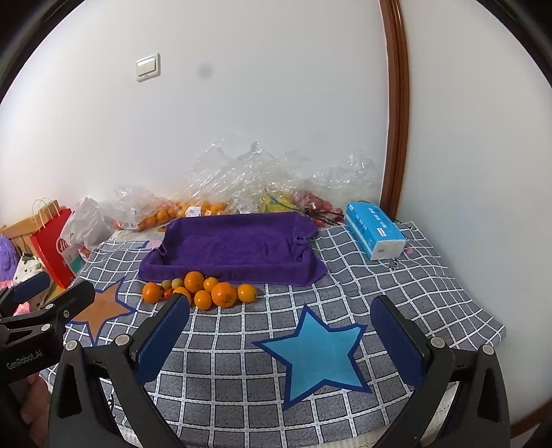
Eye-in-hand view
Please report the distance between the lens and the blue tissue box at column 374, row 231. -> 413 mm
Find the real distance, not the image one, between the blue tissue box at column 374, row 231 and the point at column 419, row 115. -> 416 mm
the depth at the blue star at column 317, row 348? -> 268 mm
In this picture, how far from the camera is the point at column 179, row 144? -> 569 mm
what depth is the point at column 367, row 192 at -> 693 mm
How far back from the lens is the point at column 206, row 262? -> 437 mm
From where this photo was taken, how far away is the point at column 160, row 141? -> 554 mm
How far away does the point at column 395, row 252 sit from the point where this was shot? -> 420 mm
